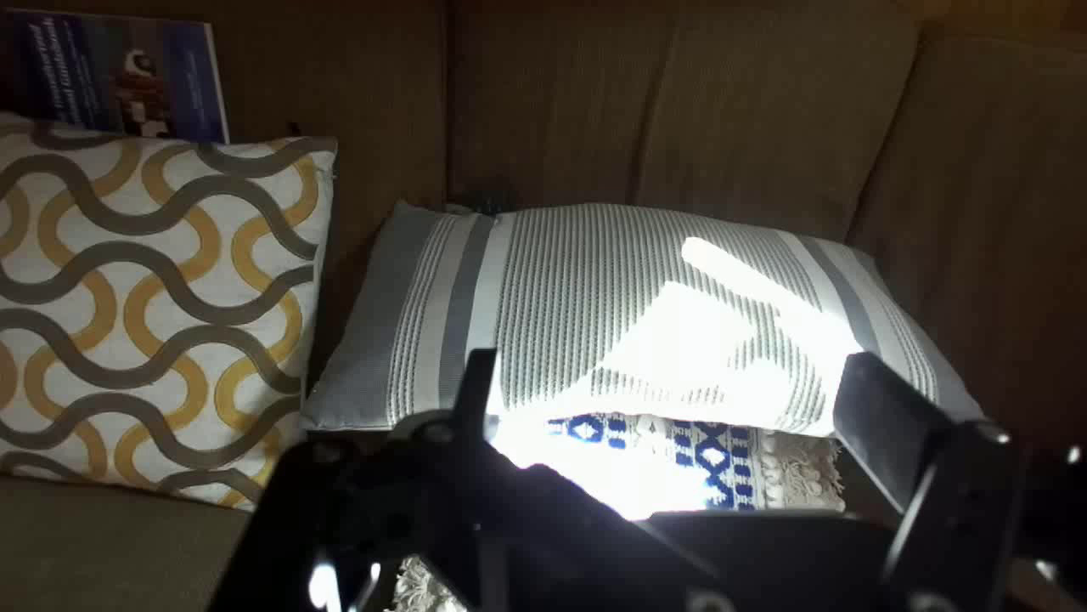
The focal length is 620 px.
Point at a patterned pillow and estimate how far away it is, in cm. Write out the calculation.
Pixel: (160, 298)
Endpoints: (140, 487), (168, 139)
Apparent span = √((168 − 140)² + (487 − 139)²) = 349 px
Real span ≈ 40.6 cm
Distance = focal length × real span ÷ apparent span = 620 × 40.6 ÷ 349 = 72.1 cm
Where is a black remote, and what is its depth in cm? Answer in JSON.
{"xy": [491, 203], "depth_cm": 79.4}
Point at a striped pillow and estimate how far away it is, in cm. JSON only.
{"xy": [594, 288], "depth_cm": 58.8}
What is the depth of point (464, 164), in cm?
78.7
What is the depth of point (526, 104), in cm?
74.5
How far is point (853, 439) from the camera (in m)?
0.152
